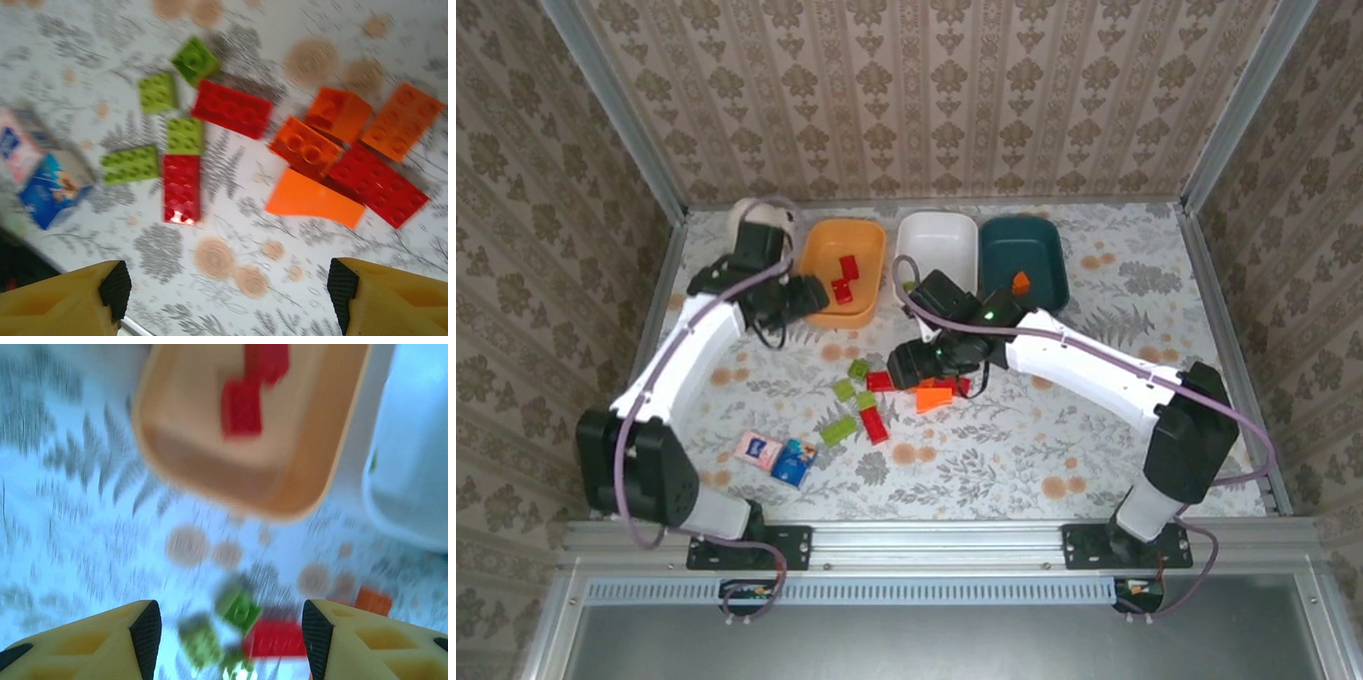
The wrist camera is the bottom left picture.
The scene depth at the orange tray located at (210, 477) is 0.256 m.
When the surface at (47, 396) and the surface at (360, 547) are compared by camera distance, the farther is the surface at (360, 547).
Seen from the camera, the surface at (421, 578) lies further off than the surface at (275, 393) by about 0.076 m.
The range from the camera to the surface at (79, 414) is 0.224 m.
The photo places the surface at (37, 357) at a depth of 0.213 m.
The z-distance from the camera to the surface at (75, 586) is 0.225 m.
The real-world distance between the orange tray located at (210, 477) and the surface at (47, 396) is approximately 0.147 m.
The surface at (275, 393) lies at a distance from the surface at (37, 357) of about 0.208 m.
